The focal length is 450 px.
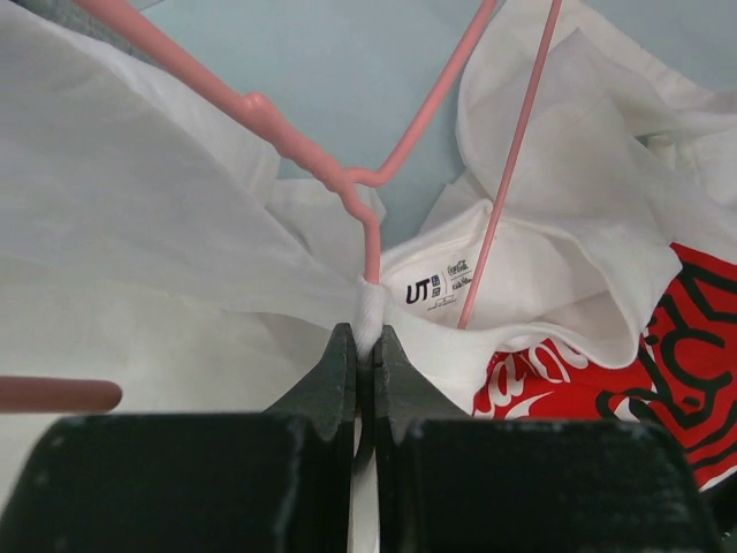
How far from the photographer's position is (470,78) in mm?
325

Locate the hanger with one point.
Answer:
[301,143]

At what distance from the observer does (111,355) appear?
0.227 m

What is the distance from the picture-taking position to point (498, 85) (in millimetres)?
324

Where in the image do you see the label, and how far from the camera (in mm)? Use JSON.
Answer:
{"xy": [422, 288], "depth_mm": 207}

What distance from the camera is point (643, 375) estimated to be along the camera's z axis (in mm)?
268

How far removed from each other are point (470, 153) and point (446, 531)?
1.008 feet

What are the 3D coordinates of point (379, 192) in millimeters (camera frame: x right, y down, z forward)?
(5, -63, 327)

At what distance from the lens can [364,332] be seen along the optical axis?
12.4 cm

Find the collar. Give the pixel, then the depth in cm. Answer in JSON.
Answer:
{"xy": [369, 334], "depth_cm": 12.6}

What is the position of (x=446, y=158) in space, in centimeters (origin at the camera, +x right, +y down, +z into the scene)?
(5.3, -8.8, 32.5)

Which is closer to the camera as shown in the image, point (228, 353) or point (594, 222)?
point (594, 222)

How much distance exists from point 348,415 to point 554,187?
24.8cm

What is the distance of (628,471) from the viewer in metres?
0.032

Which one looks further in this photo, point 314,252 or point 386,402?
point 314,252

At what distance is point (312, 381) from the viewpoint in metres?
0.095

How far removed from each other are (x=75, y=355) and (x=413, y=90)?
0.270 metres

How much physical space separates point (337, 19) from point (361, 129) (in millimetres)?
84

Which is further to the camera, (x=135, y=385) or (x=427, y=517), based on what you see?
(x=135, y=385)

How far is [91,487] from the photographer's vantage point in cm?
3.1
